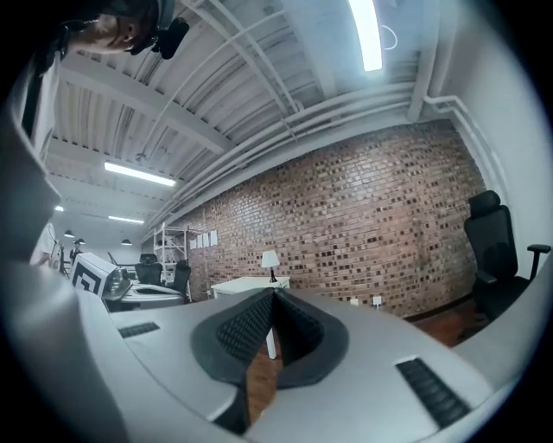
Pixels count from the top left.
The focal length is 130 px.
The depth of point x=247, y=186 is 2.11 meters.
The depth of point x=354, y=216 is 1.32 meters.
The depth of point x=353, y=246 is 1.28 meters.
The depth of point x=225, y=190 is 2.37 meters.
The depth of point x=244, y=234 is 2.01 meters.
